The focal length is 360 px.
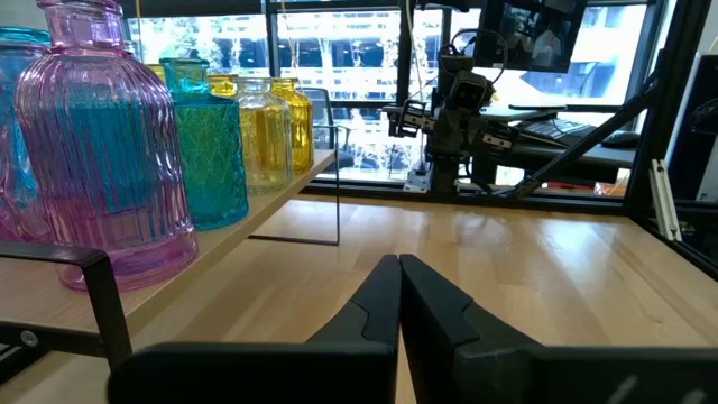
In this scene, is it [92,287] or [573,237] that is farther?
[573,237]

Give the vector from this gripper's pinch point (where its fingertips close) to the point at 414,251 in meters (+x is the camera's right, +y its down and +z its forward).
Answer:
(0.068, 0.049, 0.435)

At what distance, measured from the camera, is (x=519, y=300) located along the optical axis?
1.395 ft

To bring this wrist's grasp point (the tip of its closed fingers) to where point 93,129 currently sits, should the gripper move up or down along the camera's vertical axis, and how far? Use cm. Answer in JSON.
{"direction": "up", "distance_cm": 5.9}

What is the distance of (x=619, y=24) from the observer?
1.718 meters

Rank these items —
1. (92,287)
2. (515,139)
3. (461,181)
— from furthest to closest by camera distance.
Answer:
(461,181) > (515,139) > (92,287)

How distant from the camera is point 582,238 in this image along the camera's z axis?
0.594 m

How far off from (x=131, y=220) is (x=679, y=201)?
911 millimetres

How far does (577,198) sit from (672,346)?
0.433 m

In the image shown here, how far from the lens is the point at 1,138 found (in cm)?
23.0

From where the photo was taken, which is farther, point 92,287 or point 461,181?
point 461,181

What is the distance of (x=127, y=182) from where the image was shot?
7.78 inches

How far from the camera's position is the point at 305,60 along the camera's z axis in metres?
1.981

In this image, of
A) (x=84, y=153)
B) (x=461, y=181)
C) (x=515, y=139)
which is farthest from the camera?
(x=461, y=181)

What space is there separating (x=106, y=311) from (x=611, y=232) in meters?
0.707

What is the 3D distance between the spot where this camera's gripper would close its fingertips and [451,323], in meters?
0.045

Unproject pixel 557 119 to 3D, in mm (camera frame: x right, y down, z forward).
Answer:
(451, -201, 835)

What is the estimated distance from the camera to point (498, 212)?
70.4 centimetres

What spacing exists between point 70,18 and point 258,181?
0.180 metres

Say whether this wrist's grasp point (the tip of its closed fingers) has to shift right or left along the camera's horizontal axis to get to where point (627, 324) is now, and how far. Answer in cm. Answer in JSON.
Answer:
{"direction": "right", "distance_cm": 27.3}

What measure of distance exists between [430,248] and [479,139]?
0.622ft

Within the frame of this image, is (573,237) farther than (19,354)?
Yes

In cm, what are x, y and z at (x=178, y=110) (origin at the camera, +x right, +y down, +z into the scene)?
(-12.4, -6.5, 24.4)

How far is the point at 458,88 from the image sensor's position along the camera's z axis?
553mm

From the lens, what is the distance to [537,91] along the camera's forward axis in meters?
1.529

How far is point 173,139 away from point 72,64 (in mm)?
60

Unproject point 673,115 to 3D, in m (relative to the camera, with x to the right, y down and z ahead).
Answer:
(0.538, -0.158, 0.620)
